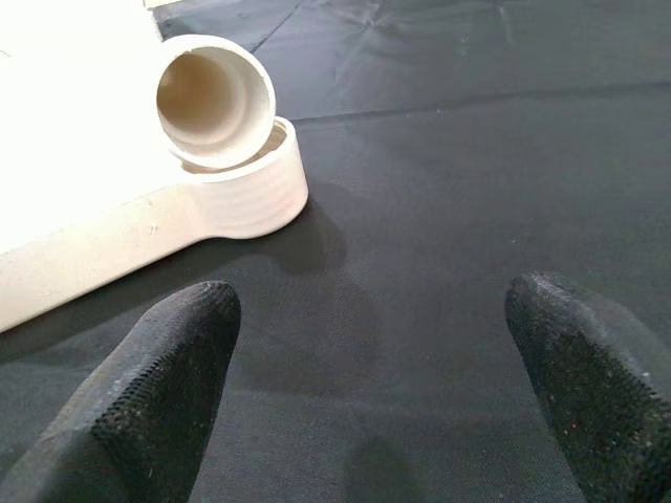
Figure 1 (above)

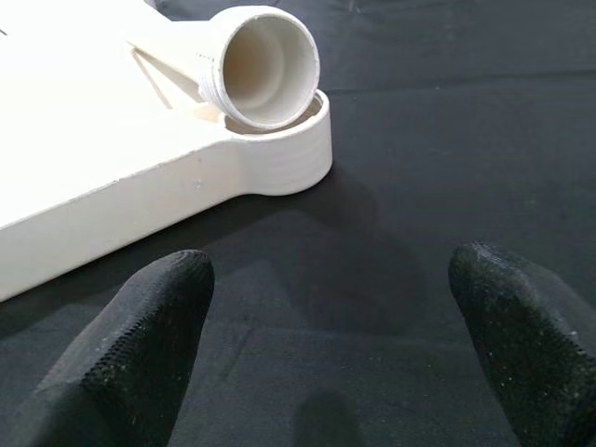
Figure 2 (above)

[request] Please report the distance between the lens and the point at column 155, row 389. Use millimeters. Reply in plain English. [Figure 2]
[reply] About 68 mm from the camera.
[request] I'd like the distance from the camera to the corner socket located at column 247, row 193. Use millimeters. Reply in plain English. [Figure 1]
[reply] 224 mm or so.
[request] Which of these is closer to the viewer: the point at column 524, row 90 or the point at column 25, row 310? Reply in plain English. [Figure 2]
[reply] The point at column 25, row 310 is nearer the lens.
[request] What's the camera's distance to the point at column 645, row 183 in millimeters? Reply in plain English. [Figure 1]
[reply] 221 mm, roughly.
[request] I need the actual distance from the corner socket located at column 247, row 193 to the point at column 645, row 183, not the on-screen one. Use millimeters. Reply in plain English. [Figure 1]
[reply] I get 212 mm.
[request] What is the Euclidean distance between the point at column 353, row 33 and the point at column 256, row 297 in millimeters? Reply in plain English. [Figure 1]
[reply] I'd say 393 mm.
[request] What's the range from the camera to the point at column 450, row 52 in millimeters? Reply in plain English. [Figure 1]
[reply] Depth: 393 mm.
